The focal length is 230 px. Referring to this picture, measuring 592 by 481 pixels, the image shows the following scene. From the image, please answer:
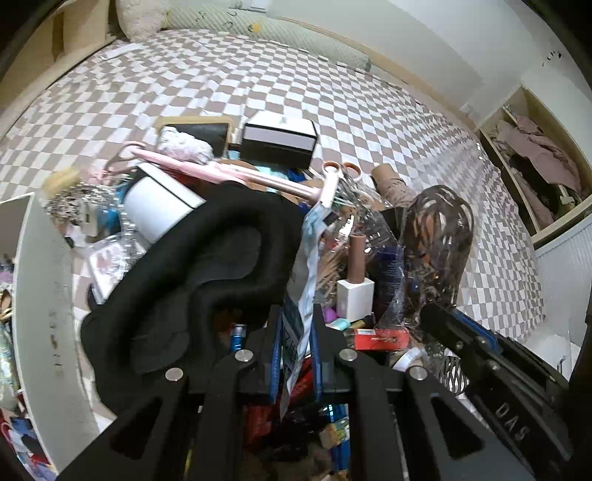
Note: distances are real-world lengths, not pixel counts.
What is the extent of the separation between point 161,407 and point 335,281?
0.613ft

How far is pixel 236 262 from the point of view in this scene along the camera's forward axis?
16.3 cm

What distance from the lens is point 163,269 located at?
128 millimetres

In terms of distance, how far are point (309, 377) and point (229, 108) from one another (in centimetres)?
44.0

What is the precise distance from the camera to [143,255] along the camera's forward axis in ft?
0.407

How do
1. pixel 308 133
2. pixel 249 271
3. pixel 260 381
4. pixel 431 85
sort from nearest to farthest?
pixel 260 381 → pixel 249 271 → pixel 308 133 → pixel 431 85

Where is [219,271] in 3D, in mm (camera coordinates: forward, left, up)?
(154, 52, -13)

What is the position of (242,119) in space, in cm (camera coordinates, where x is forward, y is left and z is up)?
(34.8, 9.1, 23.9)

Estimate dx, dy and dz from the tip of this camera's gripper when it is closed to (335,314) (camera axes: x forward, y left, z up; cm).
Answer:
(8.6, -4.1, -2.5)

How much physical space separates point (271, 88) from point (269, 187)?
37.9cm

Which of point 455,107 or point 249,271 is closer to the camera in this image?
point 249,271

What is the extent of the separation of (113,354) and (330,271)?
19.3 centimetres

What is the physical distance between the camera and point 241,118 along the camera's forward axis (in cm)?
34.9

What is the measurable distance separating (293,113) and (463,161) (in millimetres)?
738

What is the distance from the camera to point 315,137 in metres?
0.255

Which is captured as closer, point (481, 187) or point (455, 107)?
point (481, 187)

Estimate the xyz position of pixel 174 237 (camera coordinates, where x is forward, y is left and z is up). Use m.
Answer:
(0.135, 0.079, 0.011)

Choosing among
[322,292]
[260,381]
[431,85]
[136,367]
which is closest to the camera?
[260,381]

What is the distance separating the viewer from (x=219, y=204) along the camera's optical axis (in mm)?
158

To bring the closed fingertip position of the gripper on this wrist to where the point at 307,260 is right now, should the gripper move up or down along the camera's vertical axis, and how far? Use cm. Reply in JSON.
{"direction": "up", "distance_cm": 3.2}

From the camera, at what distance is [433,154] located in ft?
1.854

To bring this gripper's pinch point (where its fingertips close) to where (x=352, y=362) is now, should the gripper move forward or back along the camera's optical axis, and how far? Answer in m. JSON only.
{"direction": "back", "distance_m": 0.055}

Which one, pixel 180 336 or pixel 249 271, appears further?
pixel 249 271

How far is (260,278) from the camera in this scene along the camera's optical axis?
0.163 m

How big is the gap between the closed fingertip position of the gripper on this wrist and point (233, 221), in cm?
8.3

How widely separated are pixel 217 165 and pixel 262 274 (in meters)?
0.120

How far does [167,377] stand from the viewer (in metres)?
0.063
